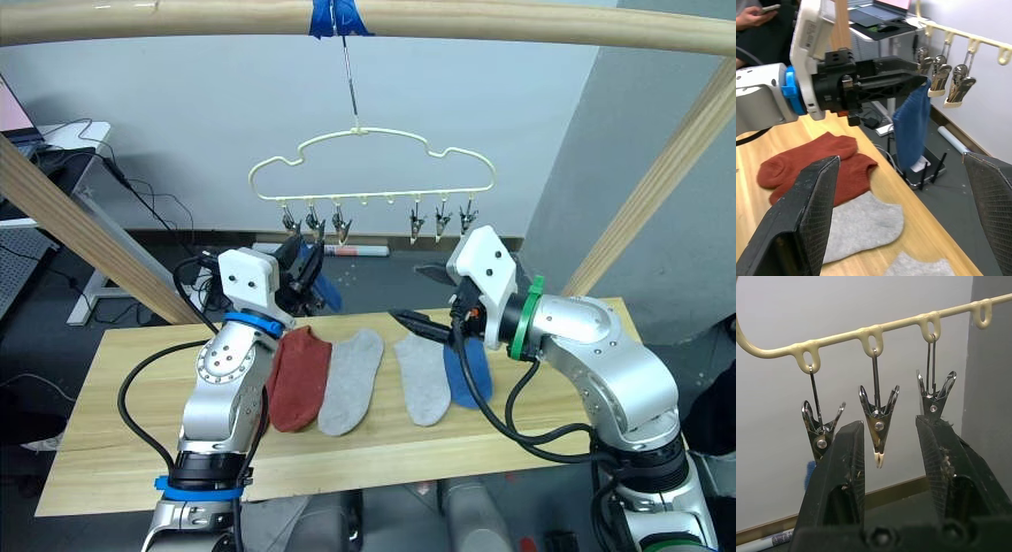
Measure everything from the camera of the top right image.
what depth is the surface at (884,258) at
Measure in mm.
301 mm
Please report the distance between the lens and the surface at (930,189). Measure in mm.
1117 mm
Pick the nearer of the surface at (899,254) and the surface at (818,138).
the surface at (899,254)
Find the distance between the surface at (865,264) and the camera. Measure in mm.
297 mm
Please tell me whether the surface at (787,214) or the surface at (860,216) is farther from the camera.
the surface at (860,216)
